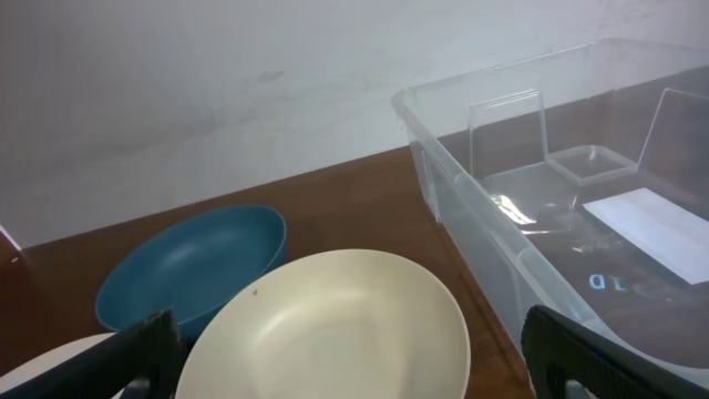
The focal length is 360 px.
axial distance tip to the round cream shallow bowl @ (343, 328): 16 cm
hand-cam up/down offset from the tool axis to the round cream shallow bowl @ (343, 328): down by 17 cm
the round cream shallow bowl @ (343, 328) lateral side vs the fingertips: left
